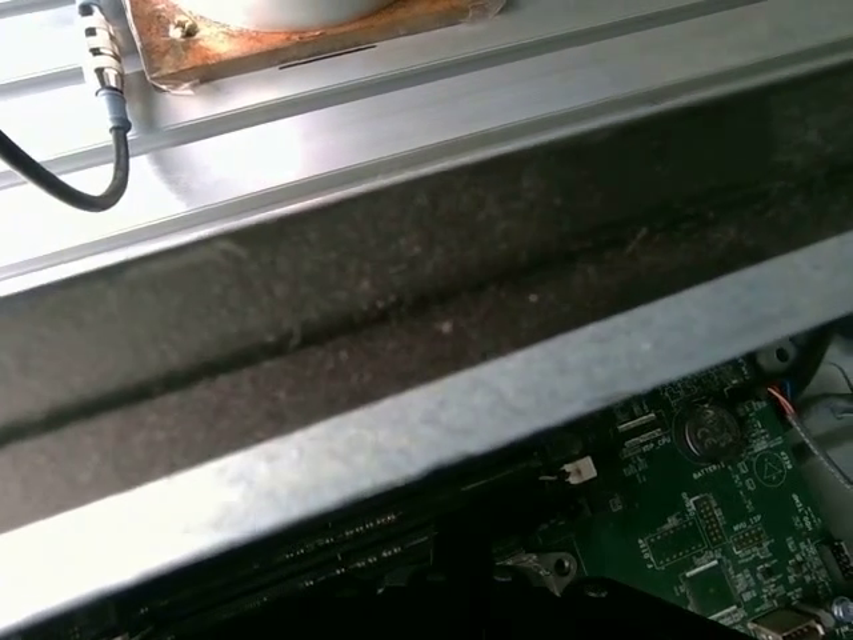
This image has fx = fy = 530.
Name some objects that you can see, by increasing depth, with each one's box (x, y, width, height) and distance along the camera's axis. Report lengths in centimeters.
green circuit board: [534, 361, 303, 271]; 18.0 cm
rusty metal plate: [125, 0, 380, 91]; 21.8 cm

